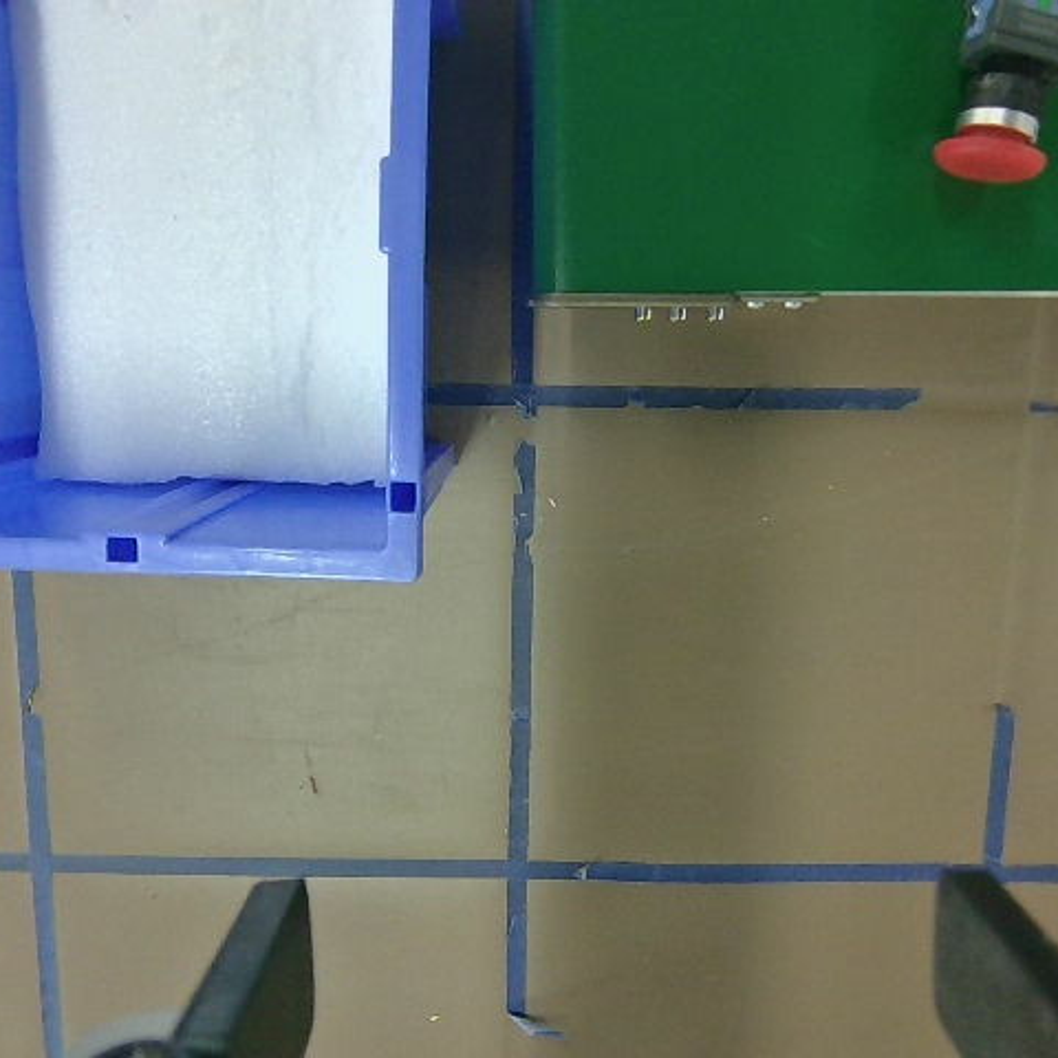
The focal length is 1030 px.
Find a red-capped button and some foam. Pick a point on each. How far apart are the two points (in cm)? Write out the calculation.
Red-capped button: at (986, 155), depth ≈ 38.0 cm
Foam: at (208, 137), depth ≈ 43.0 cm
Difference in the image plane ≈ 30.5 cm
Depth difference = 43.0 - 38.0 = 5.0 cm
Straight-line distance = √(difference in the image plane² + depth difference²) = √(30.5² + 5.0²) = 30.9 cm
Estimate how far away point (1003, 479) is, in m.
0.491
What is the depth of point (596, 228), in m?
0.403
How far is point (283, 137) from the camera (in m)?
0.429
